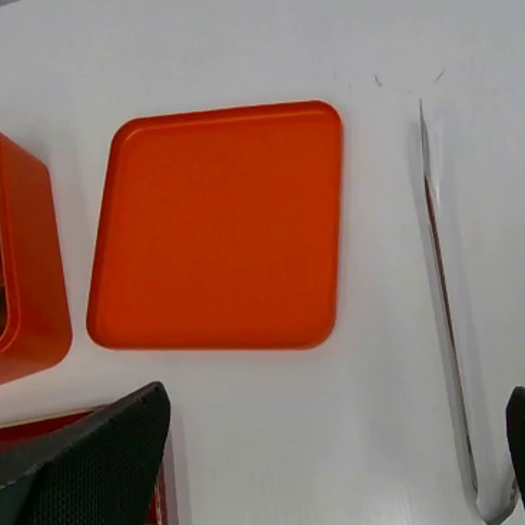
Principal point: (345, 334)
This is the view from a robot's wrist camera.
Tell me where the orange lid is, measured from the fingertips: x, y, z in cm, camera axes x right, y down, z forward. [-8.9, -10.2, 26.3]
